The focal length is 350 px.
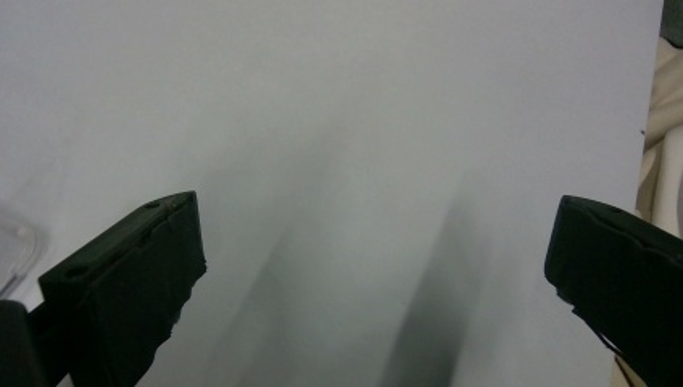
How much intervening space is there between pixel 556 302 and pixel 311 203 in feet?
0.33

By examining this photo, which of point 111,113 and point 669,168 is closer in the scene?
point 111,113

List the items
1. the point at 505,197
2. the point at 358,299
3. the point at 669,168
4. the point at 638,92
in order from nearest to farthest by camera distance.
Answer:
1. the point at 358,299
2. the point at 505,197
3. the point at 638,92
4. the point at 669,168

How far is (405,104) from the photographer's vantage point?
160 millimetres

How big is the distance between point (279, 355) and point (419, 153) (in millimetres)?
96

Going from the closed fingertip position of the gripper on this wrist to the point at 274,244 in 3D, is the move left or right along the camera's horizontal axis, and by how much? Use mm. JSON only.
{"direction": "left", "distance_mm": 35}

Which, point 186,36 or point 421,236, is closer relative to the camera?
point 421,236

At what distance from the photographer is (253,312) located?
12.0 cm

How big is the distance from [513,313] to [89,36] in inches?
8.47

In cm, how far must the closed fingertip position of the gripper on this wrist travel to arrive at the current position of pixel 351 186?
3.1

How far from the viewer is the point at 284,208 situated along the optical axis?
0.443ft

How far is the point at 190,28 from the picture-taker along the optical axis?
0.17 meters

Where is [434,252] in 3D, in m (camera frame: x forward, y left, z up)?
(0.134, -0.036, -0.023)

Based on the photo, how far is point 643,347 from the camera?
6.6cm

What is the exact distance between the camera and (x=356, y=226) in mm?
135

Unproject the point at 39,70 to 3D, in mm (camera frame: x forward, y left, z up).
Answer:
(149, 129, 53)

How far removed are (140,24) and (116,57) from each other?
0.069 ft

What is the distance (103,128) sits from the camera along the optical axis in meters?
0.14

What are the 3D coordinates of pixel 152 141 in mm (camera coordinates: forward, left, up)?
(141, 76, 21)

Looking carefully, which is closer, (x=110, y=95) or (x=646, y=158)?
(x=110, y=95)

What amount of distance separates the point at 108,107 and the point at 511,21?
20.2 centimetres

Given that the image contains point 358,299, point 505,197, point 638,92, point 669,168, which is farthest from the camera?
point 669,168

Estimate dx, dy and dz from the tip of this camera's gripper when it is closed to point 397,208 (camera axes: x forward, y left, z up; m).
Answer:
(0.027, -0.012, 0.000)

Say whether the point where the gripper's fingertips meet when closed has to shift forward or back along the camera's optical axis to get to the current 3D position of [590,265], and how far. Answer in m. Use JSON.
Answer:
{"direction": "back", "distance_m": 0.036}

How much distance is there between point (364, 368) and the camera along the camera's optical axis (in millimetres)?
116

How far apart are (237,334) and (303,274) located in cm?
2.9

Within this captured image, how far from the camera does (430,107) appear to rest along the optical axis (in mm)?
160
